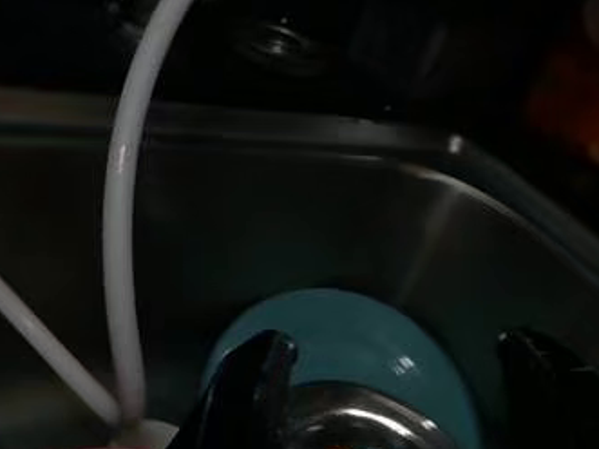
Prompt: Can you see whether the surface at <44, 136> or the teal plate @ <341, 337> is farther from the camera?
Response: the teal plate @ <341, 337>

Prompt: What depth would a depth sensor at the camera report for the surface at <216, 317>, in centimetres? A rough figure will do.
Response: 51 centimetres

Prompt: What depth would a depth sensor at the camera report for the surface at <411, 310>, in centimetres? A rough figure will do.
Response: 58 centimetres

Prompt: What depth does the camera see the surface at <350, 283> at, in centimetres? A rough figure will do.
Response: 57 centimetres

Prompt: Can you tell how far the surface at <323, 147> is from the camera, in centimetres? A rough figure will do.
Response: 50 centimetres

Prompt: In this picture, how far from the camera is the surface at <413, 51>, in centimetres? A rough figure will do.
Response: 55 centimetres

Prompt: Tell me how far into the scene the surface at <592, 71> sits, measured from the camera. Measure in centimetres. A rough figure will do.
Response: 56 centimetres

